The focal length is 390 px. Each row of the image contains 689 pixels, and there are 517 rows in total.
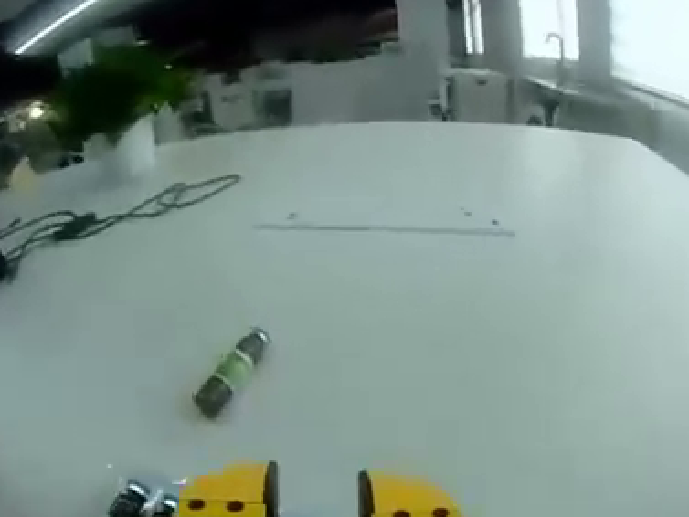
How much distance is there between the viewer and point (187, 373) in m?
0.245

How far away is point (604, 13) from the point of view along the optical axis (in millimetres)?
1392

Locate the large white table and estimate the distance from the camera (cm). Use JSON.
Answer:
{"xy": [605, 305], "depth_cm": 26.1}

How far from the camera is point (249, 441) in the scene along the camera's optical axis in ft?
0.639

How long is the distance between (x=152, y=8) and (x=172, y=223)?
4.701m

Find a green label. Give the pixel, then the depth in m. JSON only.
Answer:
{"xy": [229, 373], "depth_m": 0.221}

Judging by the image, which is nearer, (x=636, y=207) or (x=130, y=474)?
(x=130, y=474)

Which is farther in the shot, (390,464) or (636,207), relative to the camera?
(636,207)

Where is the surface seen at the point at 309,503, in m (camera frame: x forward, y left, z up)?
(0.160, 0.016, -0.118)

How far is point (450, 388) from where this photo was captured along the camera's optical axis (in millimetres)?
216

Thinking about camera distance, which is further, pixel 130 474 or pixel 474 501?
pixel 130 474

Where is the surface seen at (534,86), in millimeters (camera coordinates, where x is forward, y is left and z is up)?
(1924, -1117, 1022)

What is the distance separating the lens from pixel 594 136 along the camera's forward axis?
0.770m

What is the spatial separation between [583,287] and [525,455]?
17.9 centimetres

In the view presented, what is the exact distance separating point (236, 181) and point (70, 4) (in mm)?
4633

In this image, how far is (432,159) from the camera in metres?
0.610

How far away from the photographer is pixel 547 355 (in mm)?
228

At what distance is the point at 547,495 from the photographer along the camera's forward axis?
0.145m

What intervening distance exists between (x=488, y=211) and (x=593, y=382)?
0.860ft
